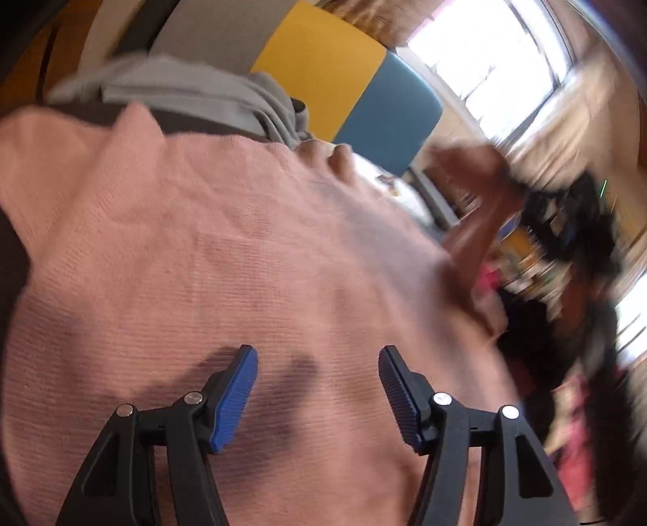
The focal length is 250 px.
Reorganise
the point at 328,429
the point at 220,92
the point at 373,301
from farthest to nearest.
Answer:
the point at 220,92 > the point at 373,301 > the point at 328,429

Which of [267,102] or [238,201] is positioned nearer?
[238,201]

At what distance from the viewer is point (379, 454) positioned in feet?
0.46

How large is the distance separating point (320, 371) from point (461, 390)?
187 millimetres

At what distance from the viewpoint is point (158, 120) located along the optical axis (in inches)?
8.57

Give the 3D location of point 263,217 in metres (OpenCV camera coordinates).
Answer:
(-0.047, -0.054, 0.203)

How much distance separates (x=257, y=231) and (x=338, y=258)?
78 mm

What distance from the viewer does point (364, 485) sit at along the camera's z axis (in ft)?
0.39

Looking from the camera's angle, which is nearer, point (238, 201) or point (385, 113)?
point (238, 201)

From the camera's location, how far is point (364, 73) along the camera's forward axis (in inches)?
24.83

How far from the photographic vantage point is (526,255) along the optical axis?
1641 millimetres

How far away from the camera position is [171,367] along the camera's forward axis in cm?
10.7

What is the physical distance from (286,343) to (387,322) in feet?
0.35

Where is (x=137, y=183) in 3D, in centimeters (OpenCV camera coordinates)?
(-13.7, -7.3, 14.1)

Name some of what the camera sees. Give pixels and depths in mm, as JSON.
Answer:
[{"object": "grey garment", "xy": [210, 89], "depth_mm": 417}, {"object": "pink sweater", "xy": [251, 259], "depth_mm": 174}]

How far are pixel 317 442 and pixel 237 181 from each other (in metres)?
0.22

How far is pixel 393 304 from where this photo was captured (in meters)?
0.24

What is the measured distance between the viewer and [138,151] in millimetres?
144
